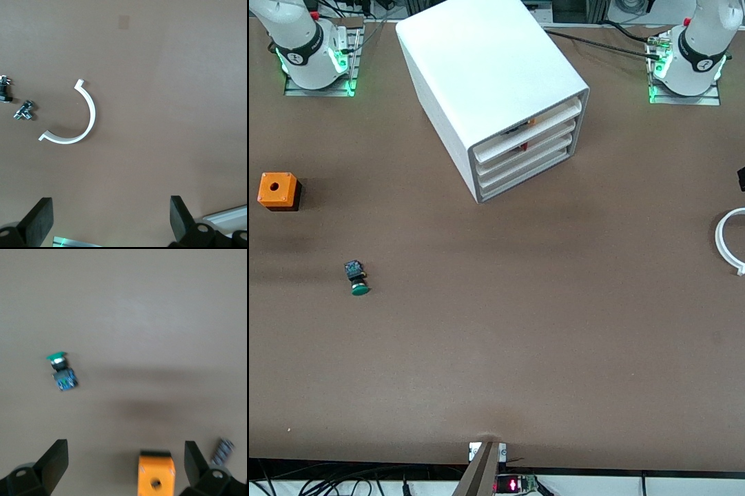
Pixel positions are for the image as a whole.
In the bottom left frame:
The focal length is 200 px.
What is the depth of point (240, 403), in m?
0.443
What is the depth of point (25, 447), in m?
0.474
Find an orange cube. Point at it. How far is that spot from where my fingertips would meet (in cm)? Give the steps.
Where the fingertips would meet: pixel (128, 445), depth ≈ 16.4 cm
Orange cube: pixel (156, 473), depth ≈ 40.6 cm
Ahead = object depth - fingertip depth = 40.6 - 16.4 = 24.2 cm
Right of the fingertips ≈ 4.1 cm
Down from the fingertips ≈ 14.5 cm
Total distance = √(ahead² + right² + down²) = √(24.2² + 4.1² + 14.5²) = 28.5 cm
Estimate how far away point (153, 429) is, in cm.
45.7
